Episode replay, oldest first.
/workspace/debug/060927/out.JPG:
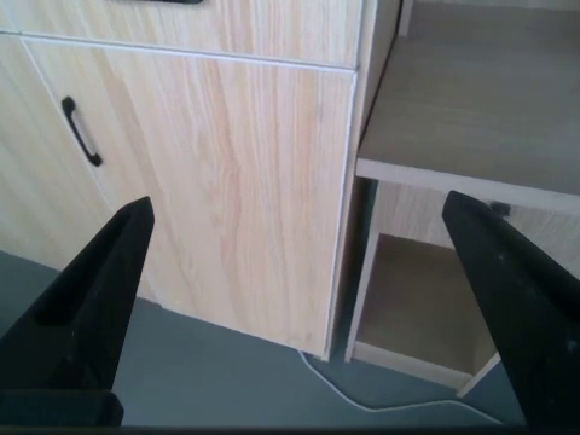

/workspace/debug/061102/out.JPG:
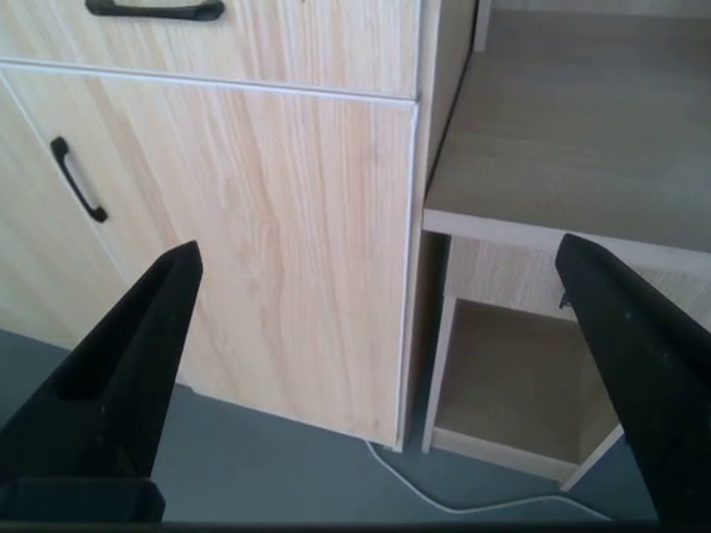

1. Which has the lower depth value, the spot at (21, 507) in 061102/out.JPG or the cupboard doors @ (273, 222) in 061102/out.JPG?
The spot at (21, 507) in 061102/out.JPG is closest.
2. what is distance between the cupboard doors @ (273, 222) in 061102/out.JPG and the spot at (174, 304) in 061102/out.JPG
My estimate is 41.9 centimetres.
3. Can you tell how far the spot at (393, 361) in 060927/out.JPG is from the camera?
Somewhere near 91.7 centimetres.
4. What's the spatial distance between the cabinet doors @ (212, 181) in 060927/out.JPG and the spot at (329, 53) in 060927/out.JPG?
About 25.7 centimetres, straight-line.
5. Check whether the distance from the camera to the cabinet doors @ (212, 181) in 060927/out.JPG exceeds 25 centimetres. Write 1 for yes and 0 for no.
1
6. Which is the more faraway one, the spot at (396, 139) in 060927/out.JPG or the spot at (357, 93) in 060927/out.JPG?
The spot at (396, 139) in 060927/out.JPG is farther.
